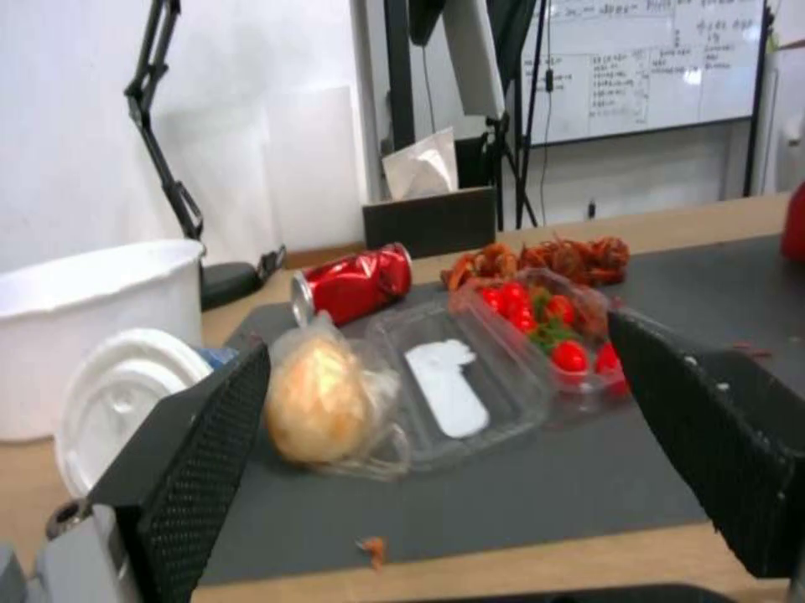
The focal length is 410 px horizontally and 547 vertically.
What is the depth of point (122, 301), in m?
0.343
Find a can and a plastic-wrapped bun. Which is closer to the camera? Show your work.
Can: pixel (353, 286), depth ~ 47.5 cm
Plastic-wrapped bun: pixel (319, 407), depth ~ 26.0 cm
Depths: 26.0 < 47.5
Closer to the camera: plastic-wrapped bun
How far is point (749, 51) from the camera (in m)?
2.415
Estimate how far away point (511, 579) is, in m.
0.188
